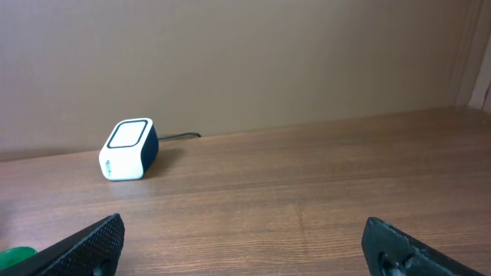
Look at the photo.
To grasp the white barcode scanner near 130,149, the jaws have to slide left.
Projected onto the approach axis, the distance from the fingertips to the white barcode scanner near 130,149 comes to 0.355 meters.
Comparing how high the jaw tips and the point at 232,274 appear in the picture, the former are higher.
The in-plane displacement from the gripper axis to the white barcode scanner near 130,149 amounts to 0.221 meters left and 0.150 meters down.
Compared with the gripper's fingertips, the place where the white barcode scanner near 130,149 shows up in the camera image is higher.
